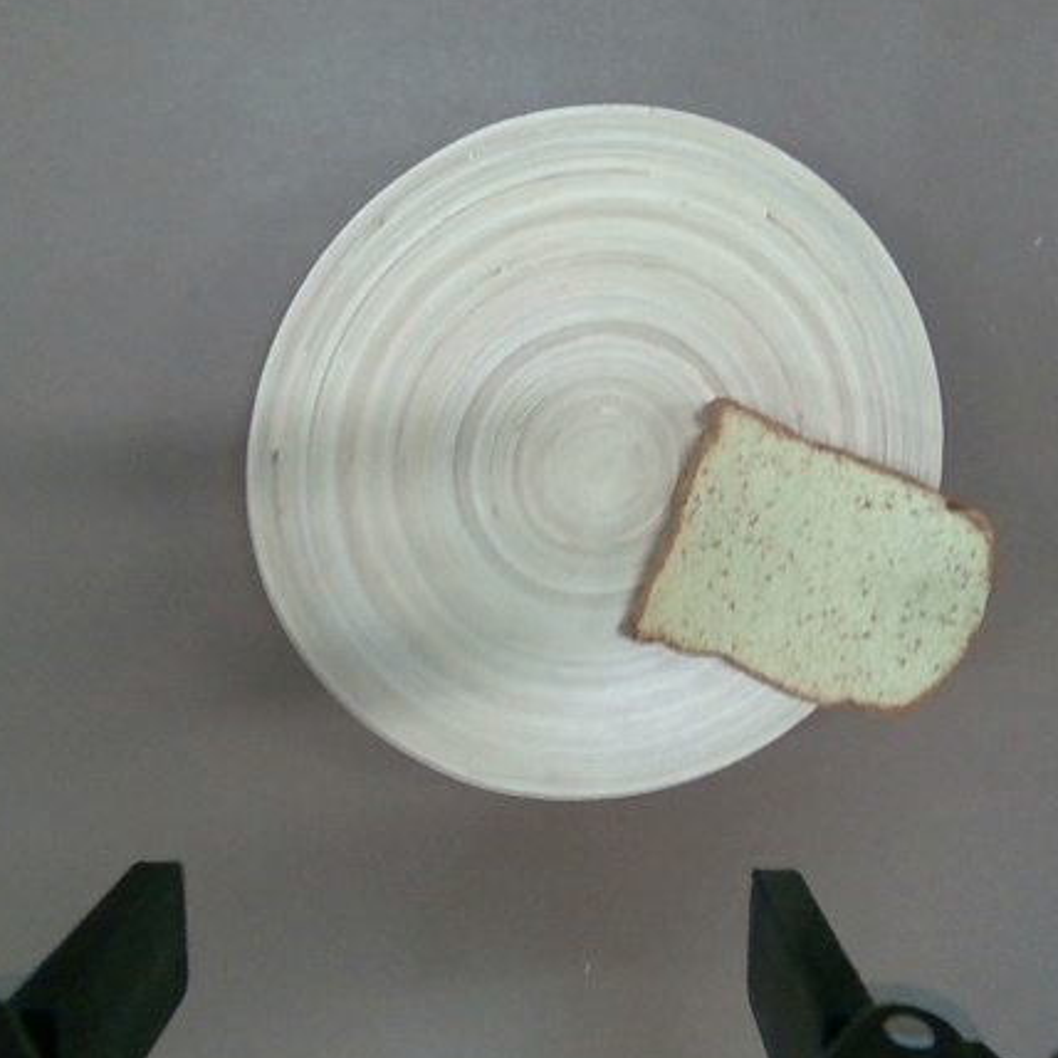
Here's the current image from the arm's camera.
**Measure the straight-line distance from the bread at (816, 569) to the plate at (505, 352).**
16.5 centimeters

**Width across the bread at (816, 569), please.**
14.0 centimeters

